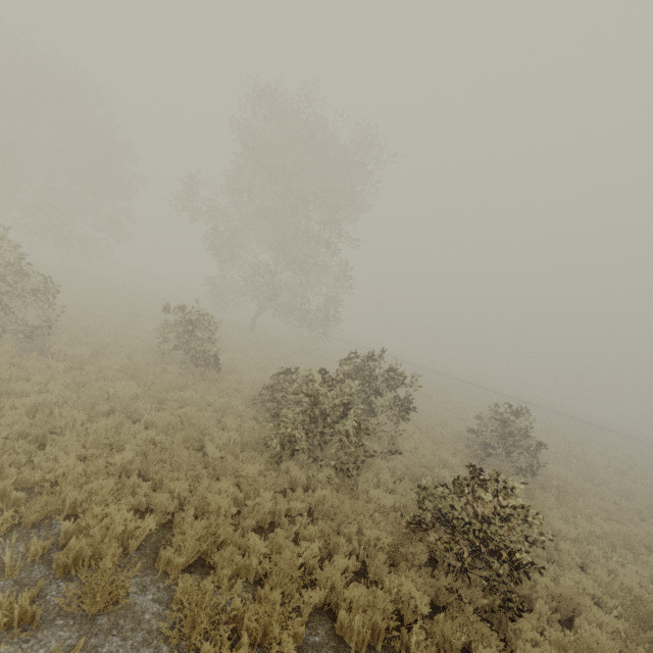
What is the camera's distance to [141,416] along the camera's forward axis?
8906 mm

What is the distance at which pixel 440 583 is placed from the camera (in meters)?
6.13

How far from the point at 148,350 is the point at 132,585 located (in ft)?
40.2

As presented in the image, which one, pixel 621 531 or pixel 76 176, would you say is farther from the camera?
pixel 76 176

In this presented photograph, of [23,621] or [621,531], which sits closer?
[23,621]

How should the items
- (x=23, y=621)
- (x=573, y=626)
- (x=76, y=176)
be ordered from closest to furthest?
1. (x=23, y=621)
2. (x=573, y=626)
3. (x=76, y=176)

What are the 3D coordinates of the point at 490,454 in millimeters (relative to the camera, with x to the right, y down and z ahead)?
(6904, 5399, 13766)

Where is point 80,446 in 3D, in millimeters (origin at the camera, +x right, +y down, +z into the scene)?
(-5277, 2567, 6992)

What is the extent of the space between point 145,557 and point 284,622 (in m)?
2.43

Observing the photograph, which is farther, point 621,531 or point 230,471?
point 621,531

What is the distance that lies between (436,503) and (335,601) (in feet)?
9.19

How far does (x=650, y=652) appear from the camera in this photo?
6.13 m

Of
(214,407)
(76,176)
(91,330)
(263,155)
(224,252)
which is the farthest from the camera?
(76,176)

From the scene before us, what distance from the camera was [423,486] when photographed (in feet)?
23.2

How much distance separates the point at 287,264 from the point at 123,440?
16545 mm

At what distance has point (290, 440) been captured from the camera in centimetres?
882

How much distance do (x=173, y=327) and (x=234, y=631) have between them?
10.8 m

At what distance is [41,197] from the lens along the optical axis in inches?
1062

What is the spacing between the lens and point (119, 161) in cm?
3225

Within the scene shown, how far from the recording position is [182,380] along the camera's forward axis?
1163cm
